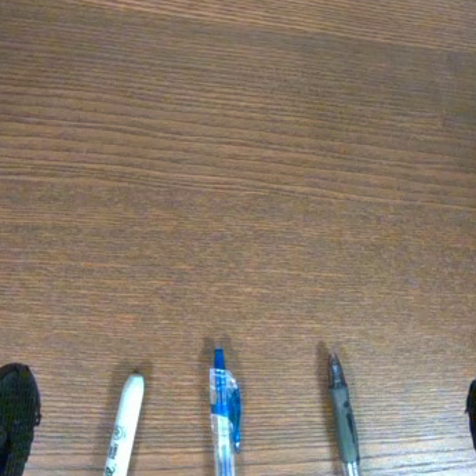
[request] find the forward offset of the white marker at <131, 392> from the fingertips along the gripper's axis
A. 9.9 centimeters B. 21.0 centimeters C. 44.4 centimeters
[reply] A.
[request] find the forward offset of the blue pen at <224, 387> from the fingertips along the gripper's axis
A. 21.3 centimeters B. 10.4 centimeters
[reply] B.
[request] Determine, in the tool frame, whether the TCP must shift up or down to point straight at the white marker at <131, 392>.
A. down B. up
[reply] A.
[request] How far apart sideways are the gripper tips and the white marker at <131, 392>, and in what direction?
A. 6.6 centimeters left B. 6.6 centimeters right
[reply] A.
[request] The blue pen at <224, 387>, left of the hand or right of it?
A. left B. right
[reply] A.
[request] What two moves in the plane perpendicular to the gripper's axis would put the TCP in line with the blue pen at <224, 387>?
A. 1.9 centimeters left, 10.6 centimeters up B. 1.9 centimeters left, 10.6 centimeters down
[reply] B.
